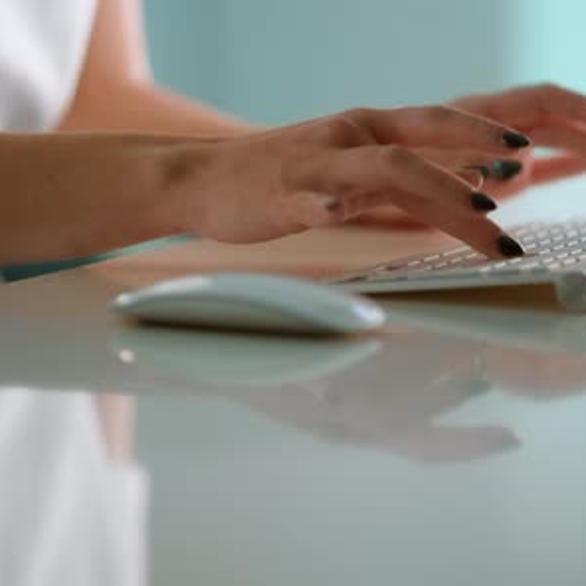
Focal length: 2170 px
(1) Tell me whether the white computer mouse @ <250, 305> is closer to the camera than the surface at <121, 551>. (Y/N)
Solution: N
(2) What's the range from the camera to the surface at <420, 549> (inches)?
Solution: approx. 25.8 inches
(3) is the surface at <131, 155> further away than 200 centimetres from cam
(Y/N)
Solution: N
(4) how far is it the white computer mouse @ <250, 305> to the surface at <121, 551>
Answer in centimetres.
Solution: approx. 25.7 centimetres
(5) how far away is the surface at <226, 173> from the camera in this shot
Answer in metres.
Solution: approx. 1.023 metres
